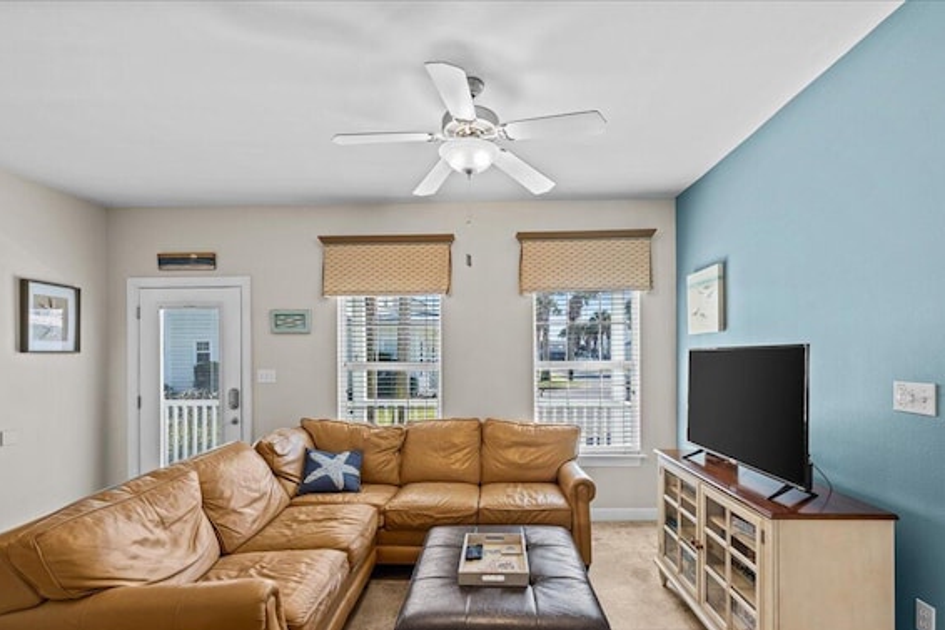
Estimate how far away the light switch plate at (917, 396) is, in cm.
189.0
